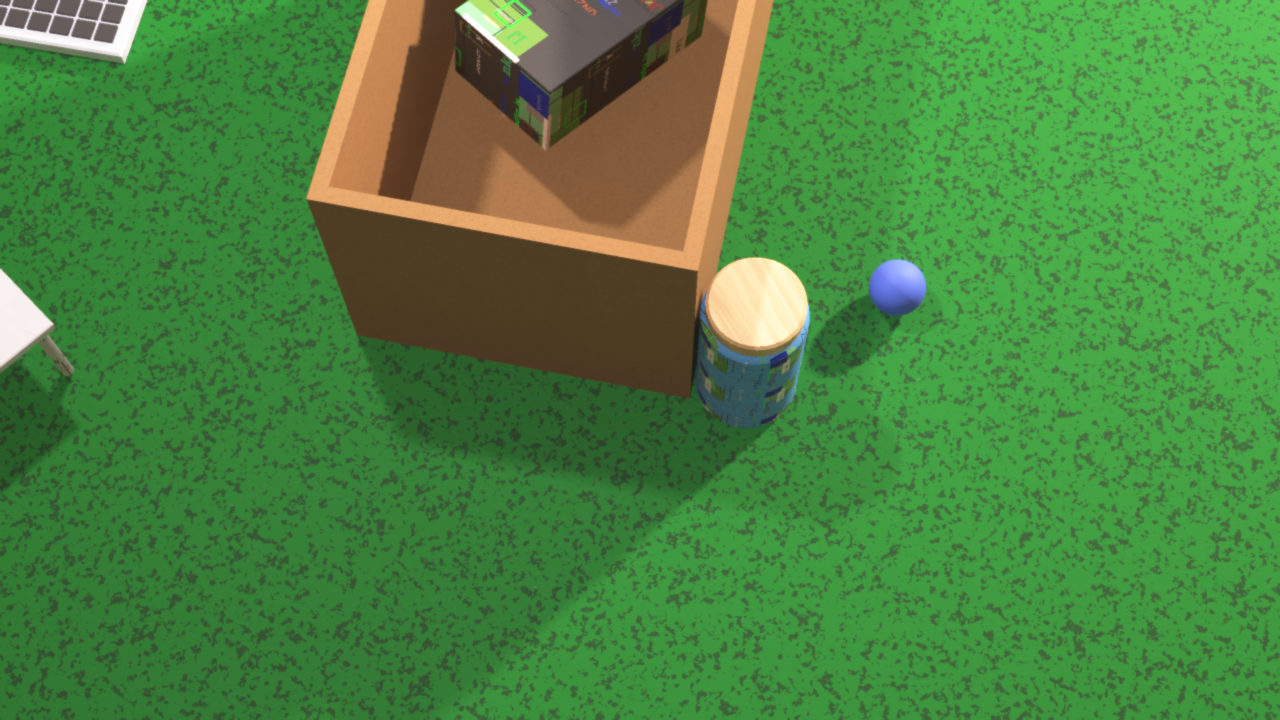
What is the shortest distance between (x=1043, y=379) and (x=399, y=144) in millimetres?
517

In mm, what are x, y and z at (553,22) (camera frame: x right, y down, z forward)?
(-63, -247, 1297)

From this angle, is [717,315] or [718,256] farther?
[718,256]

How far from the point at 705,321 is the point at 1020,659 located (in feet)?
1.085

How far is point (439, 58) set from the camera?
1.408 m

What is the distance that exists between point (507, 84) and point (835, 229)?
28.4cm

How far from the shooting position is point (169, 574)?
128.4 centimetres

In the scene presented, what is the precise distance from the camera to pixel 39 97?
144.2 centimetres

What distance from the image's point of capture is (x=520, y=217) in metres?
1.394

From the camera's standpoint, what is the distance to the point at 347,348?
1.354m

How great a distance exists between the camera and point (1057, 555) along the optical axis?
4.226 ft

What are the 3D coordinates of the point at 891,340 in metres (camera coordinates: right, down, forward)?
(0.192, -0.015, 1.355)

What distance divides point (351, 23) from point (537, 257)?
0.408 meters

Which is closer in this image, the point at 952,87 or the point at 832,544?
the point at 832,544

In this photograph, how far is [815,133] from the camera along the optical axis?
4.680 ft

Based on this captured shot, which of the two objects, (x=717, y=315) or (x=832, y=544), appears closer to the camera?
(x=717, y=315)

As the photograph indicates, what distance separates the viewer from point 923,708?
1.245 metres
